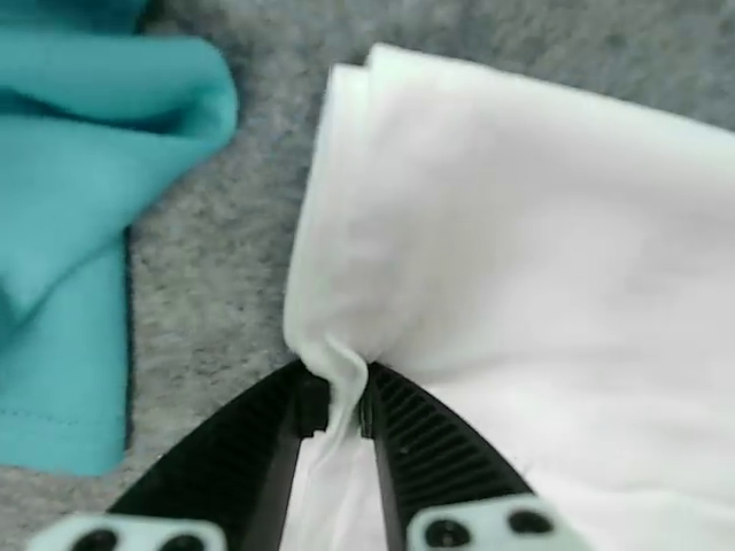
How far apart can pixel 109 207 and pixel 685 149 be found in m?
0.075

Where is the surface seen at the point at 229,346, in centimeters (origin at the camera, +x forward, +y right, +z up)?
(9.2, -2.2, -1.3)

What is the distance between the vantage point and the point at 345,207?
7.4 centimetres

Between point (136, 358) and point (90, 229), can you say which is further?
point (136, 358)

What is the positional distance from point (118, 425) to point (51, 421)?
12mm

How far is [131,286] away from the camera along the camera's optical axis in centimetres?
8.2

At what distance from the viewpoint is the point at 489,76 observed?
0.064 meters

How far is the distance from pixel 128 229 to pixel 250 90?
28mm

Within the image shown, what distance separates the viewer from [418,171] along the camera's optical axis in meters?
0.071

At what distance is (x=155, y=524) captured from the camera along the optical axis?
0.072 meters

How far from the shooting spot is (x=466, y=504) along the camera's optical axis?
77mm

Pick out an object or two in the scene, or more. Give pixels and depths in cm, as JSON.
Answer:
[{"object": "white shirt", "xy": [518, 253], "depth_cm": 8.1}, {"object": "teal shirt", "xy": [79, 230], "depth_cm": 6.7}]

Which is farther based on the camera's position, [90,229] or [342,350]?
[342,350]

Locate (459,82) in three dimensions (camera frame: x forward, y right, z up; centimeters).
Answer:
(6.4, 1.3, 2.3)

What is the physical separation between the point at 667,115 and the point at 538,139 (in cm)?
1.7

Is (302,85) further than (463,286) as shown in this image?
No

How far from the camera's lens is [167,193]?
72mm

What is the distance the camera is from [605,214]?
7.7cm
